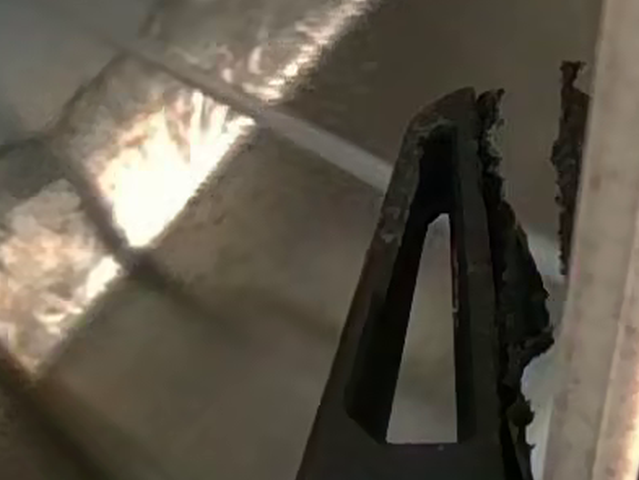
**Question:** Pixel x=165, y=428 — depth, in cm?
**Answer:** about 47.8 cm

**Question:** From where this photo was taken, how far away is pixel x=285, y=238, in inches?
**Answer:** about 20.1 in

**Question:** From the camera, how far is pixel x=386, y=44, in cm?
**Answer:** about 55.1 cm

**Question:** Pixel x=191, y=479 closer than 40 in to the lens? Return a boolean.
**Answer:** true

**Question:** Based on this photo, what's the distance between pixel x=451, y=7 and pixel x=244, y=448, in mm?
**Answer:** about 252 mm

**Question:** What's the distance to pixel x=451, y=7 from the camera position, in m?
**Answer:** about 0.551 m

